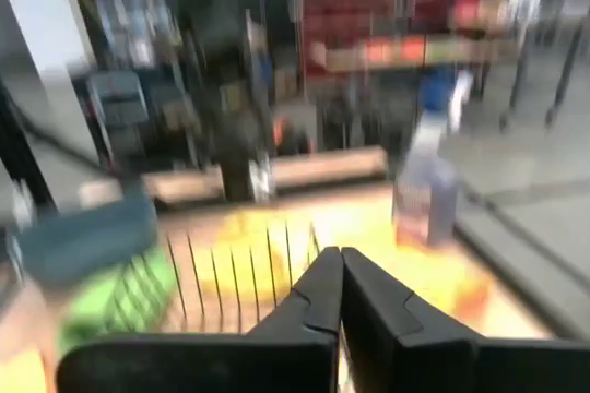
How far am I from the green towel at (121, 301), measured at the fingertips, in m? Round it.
0.42
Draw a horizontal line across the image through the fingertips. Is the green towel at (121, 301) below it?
yes
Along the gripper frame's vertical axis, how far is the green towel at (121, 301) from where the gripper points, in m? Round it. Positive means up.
-0.22
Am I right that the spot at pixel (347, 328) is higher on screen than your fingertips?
no
